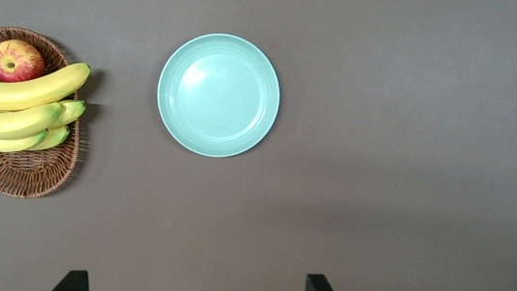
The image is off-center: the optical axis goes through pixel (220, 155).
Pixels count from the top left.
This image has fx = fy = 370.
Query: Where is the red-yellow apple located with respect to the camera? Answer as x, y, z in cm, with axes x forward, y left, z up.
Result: [54.9, 30.6, 13.9]
